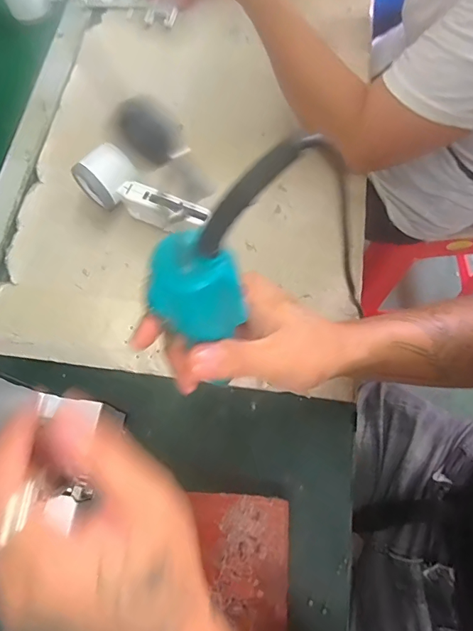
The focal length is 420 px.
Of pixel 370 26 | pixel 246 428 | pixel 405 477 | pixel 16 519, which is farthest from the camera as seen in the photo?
pixel 370 26

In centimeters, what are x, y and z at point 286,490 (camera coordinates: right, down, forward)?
(4.6, 16.2, 38.8)

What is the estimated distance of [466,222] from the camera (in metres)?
0.671

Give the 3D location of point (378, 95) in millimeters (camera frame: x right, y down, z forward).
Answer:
(144, -224, 425)

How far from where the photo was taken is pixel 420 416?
0.541 m

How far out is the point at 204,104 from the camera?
553 millimetres

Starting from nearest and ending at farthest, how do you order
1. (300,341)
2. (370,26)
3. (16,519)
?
(16,519) → (300,341) → (370,26)

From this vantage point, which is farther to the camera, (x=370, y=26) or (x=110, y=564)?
(x=370, y=26)

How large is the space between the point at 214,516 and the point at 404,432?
0.308 meters

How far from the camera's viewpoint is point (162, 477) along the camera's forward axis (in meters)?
0.226

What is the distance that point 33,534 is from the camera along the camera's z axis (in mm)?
181

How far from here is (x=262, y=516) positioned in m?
0.346

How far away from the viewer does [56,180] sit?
0.499 meters

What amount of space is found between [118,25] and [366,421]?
658 mm

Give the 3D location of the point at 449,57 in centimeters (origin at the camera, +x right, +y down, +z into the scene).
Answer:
(19.5, -23.5, 38.2)

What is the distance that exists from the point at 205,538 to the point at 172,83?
0.548 m

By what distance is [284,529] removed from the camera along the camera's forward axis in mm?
343

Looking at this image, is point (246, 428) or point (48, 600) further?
point (246, 428)

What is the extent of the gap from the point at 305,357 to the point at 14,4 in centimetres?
66.0

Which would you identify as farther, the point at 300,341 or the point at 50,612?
the point at 300,341

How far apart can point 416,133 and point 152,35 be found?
1.330ft

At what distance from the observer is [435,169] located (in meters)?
0.596

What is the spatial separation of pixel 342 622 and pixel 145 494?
9.99 inches
